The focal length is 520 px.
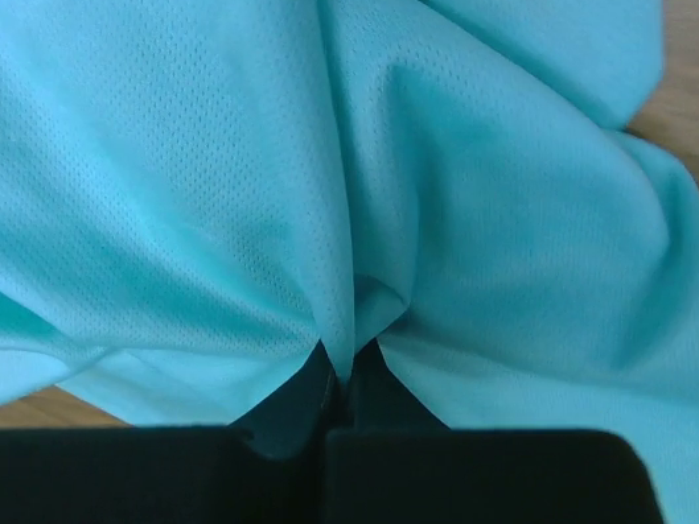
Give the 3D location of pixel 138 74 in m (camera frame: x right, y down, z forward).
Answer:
(-0.050, -0.044, 0.123)

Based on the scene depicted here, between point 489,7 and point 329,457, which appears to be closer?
point 329,457

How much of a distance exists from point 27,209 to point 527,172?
136 millimetres

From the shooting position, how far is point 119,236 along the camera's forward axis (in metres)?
0.149

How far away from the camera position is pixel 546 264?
124 millimetres

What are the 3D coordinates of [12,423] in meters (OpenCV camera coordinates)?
(-0.161, 0.077, 0.252)

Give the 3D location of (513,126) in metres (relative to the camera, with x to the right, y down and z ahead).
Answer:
(0.035, -0.029, 0.108)

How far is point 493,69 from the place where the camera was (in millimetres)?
105

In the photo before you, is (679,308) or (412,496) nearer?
(412,496)

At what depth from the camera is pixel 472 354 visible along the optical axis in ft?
0.484

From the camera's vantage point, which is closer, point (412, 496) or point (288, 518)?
point (412, 496)

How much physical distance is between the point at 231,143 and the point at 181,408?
0.399 feet

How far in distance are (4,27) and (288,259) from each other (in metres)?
0.089

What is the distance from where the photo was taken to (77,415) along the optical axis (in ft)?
0.771

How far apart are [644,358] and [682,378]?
0.039ft

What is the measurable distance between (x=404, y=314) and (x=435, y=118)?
5.5 cm

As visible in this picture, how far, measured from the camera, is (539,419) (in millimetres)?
152

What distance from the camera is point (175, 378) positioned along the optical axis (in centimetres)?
18.9

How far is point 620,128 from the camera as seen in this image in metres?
0.111

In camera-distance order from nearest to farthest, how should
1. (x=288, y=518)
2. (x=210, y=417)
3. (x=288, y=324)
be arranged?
(x=288, y=518)
(x=288, y=324)
(x=210, y=417)

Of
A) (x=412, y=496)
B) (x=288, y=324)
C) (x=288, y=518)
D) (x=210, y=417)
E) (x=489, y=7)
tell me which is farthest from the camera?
(x=210, y=417)

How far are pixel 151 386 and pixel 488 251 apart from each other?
141 millimetres

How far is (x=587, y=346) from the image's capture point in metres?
0.132
